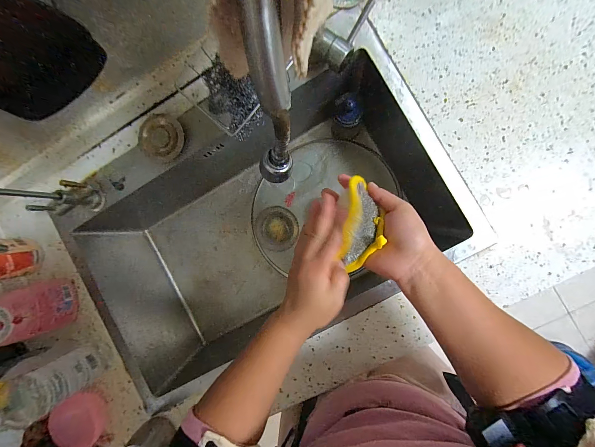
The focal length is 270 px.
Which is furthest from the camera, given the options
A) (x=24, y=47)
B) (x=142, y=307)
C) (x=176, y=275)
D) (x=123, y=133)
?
(x=176, y=275)

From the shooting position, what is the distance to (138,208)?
0.659 m

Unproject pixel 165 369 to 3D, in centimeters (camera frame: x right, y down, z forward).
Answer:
(-26.7, 29.4, 54.1)

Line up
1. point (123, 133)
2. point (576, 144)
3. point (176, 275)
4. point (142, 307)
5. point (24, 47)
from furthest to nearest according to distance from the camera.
point (176, 275), point (142, 307), point (123, 133), point (576, 144), point (24, 47)

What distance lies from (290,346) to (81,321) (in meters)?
0.464

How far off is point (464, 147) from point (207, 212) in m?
0.568

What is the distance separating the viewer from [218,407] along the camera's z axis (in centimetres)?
28.4

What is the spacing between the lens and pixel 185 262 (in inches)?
27.45

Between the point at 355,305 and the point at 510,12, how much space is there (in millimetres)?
508

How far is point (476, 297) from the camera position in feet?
0.865

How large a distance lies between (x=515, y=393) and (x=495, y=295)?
222 mm

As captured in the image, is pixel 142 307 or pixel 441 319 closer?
pixel 441 319

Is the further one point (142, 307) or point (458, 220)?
point (142, 307)

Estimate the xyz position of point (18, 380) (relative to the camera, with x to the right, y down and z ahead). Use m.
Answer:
(-0.416, 0.233, 0.399)

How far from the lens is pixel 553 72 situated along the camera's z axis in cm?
39.9

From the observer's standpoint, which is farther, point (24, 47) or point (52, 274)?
point (52, 274)

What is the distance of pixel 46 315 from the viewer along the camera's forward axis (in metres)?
0.468

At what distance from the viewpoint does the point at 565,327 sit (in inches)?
42.66

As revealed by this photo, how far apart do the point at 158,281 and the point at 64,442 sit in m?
0.306

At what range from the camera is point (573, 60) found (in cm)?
39.5

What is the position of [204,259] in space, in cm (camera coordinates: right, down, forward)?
(-24.1, 9.3, 69.1)

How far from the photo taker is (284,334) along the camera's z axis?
1.010ft

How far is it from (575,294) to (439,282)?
1.266 m
